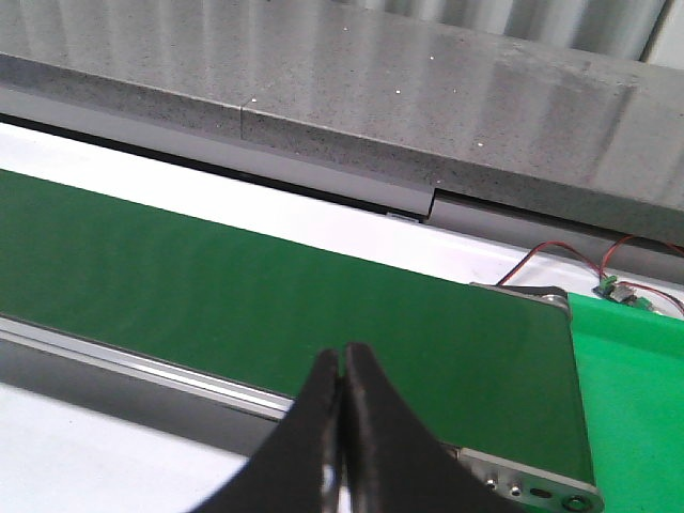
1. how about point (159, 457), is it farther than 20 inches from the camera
no
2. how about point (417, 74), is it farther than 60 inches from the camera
no
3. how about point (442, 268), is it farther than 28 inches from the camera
no
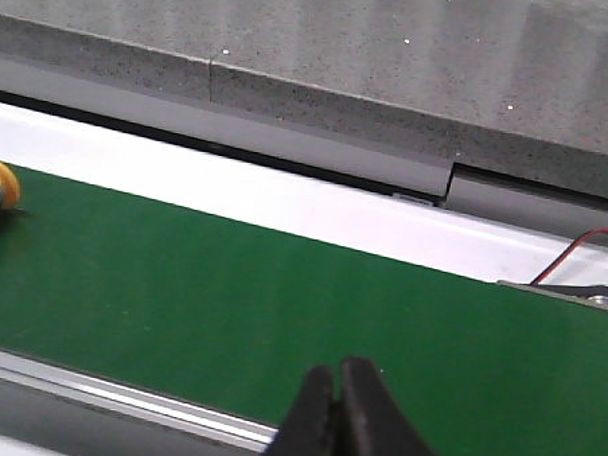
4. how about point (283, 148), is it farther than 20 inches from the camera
yes
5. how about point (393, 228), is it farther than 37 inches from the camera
no
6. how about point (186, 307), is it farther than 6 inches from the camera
yes
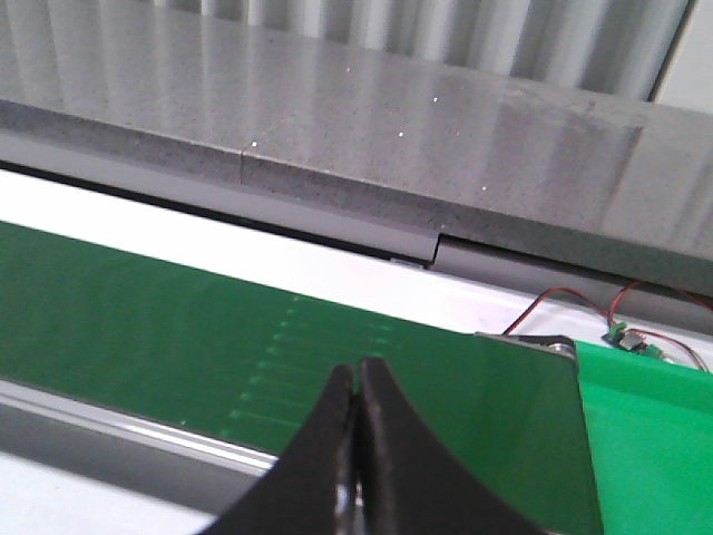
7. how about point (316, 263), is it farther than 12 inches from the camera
yes
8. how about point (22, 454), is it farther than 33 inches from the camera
no
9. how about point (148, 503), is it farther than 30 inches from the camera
no
